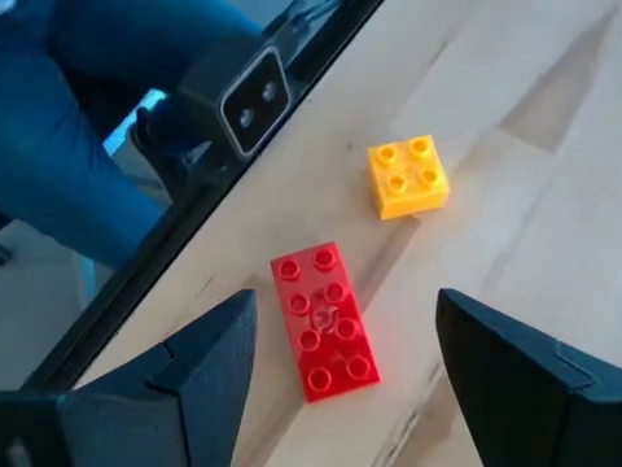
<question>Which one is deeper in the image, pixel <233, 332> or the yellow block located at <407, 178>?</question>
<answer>The yellow block located at <407, 178> is deeper.</answer>
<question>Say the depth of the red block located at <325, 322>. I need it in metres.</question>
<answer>Approximately 0.178 metres.</answer>
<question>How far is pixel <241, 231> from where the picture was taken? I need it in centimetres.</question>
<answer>21.8 centimetres, roughly.</answer>
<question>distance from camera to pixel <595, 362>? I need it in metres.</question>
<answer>0.068 metres or so.</answer>
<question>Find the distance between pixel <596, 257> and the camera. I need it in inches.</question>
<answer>Roughly 7.7 inches.</answer>
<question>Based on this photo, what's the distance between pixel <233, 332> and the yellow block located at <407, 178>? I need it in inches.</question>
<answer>My estimate is 5.4 inches.</answer>
